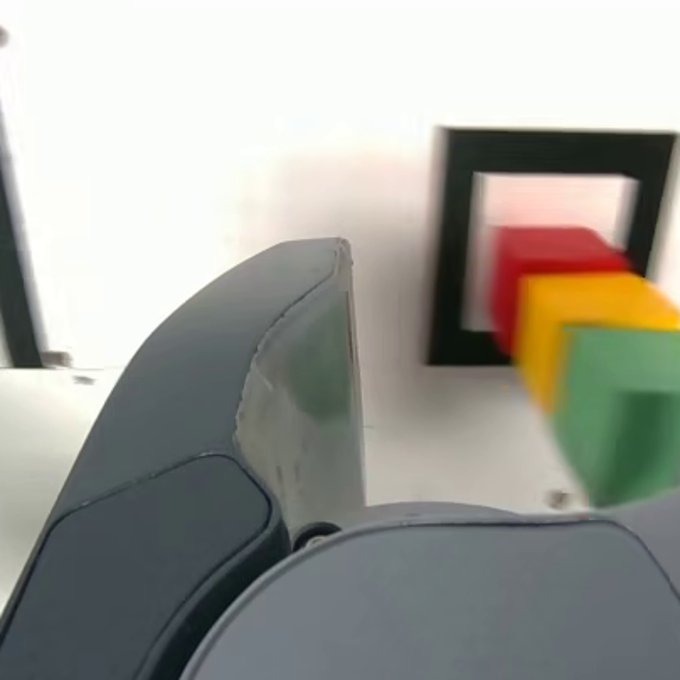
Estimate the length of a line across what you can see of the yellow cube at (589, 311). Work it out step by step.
Physical size: about 5.3 cm
Endpoints: (515, 358), (642, 279)
Size in the image = sqrt((642 - 515)^2 + (358 - 279)^2) = 150 px
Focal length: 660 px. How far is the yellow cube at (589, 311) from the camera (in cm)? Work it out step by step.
Distance = focal length * physical size / size in the image = 660 * 5.3 / 150 = 23.3 cm
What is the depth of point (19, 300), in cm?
28.2
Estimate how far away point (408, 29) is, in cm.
24.1
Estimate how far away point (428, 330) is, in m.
0.292
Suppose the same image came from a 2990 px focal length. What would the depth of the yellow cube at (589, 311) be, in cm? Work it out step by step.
Distance = focal length * physical size / size in the image = 2990 * 5.3 / 150 = 105.6 cm
